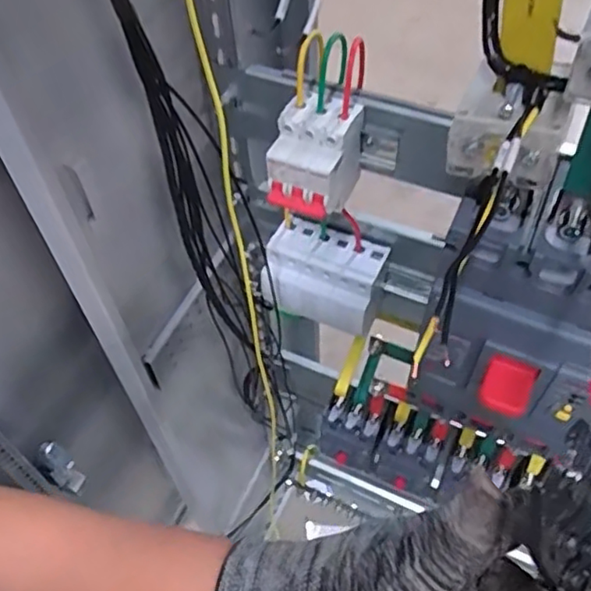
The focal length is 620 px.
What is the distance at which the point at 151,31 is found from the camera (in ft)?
1.537

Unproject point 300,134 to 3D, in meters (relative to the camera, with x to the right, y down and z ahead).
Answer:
(0.004, -0.121, 0.470)

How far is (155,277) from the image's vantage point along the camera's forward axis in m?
0.592

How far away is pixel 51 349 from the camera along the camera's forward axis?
626 mm

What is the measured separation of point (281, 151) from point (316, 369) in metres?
0.444

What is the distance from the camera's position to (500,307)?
17.11 inches

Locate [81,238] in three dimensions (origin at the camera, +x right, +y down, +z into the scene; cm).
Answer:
(-16.1, -4.3, 47.0)

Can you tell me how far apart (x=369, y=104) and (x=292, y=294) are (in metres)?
0.203

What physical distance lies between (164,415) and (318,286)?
32.5 centimetres

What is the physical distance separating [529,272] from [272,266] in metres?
0.263

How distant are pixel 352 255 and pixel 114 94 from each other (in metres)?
0.258

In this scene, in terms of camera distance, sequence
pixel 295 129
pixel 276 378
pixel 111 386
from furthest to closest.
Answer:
pixel 276 378 → pixel 111 386 → pixel 295 129

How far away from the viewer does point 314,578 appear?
24.4 centimetres

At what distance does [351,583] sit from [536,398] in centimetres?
29.0

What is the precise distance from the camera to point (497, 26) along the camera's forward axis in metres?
0.353

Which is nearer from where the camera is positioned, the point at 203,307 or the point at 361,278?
the point at 361,278

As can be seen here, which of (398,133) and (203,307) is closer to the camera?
(398,133)

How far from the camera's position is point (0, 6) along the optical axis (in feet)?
1.130

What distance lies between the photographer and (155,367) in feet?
2.096

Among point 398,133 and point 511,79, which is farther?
point 398,133

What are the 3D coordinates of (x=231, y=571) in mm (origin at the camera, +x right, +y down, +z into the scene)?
(-27, 115, 259)

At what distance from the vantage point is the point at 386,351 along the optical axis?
2.549 ft

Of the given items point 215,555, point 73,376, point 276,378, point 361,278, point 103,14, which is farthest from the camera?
point 276,378
